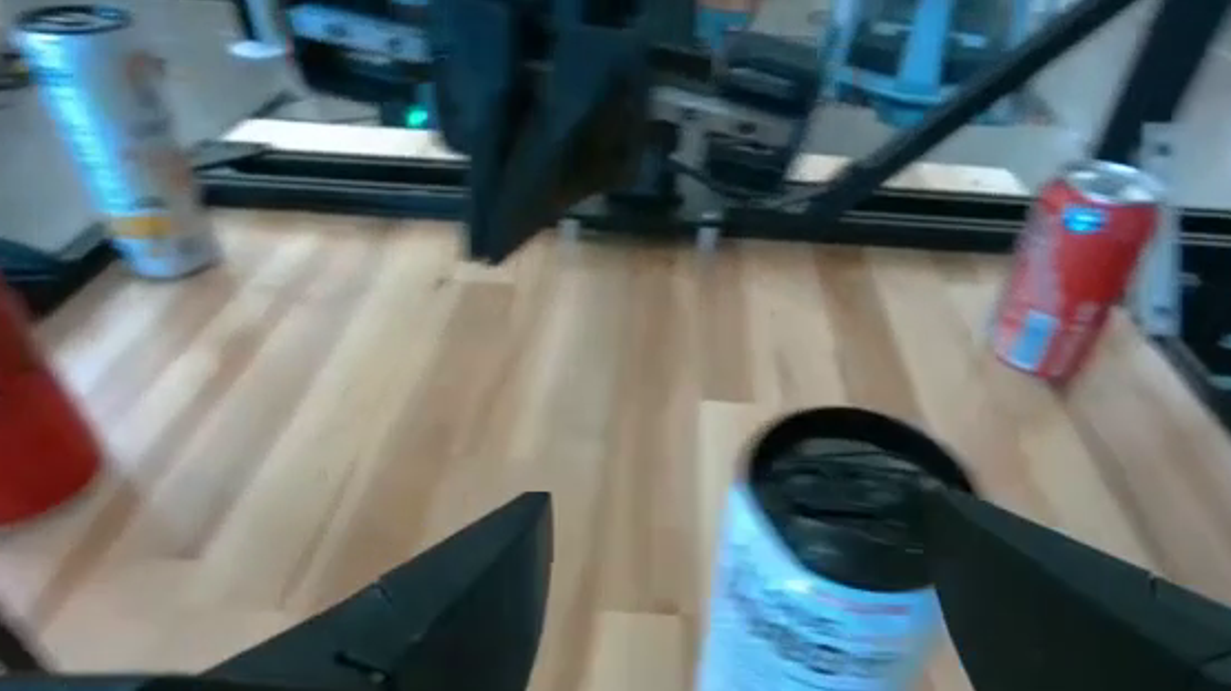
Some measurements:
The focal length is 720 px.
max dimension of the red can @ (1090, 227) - 12.5 centimeters
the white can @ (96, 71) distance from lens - 39.9 centimeters
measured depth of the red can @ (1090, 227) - 38.5 centimeters
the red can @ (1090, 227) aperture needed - 6.2 centimeters
